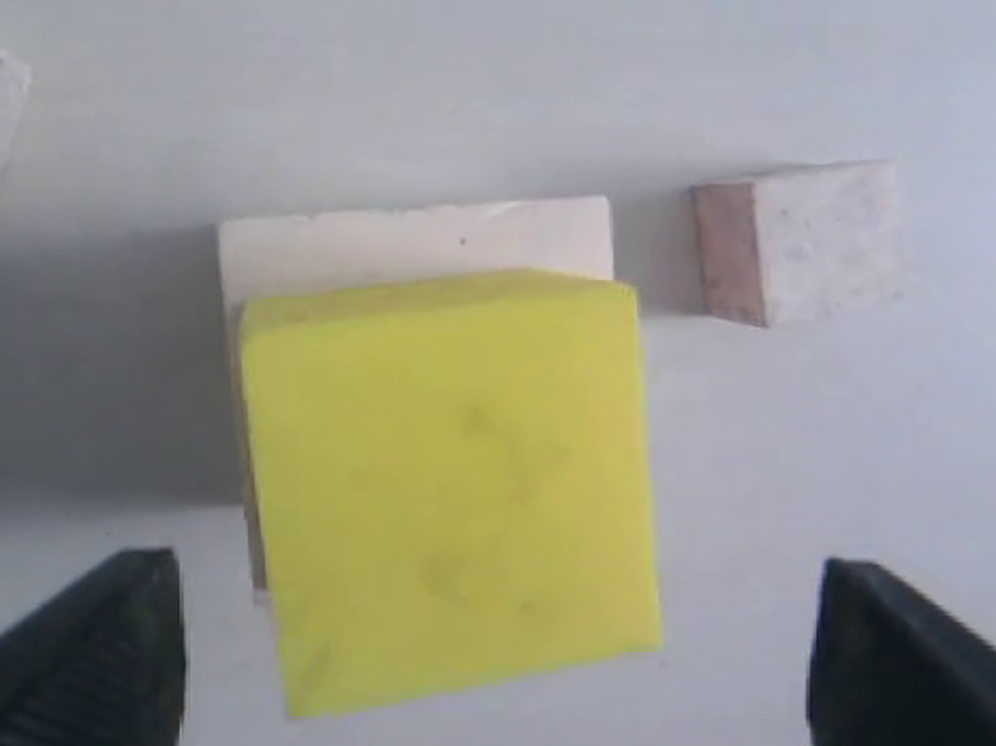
If the gripper moves left in the camera's view, relative to the tiny cube at (800, 244) is it heading away from it or toward it?
away from it
If both were the same real size, which would look bigger in the photo: the tiny cube at (800, 244) or the large cube at (449, 426)?
the large cube
Keeping the tiny cube at (800, 244) visible while masking the large cube at (449, 426), from which side of the image should a card slide in: right or left?
left
A gripper starting at the camera moves straight at a fixed speed. Which of the tiny cube at (800, 244) or the large cube at (449, 426) takes more time to reach?
the tiny cube
With a dark bar growing down from the image's top, would the large cube at (449, 426) stay uncovered longer than the tiny cube at (800, 244)?
yes
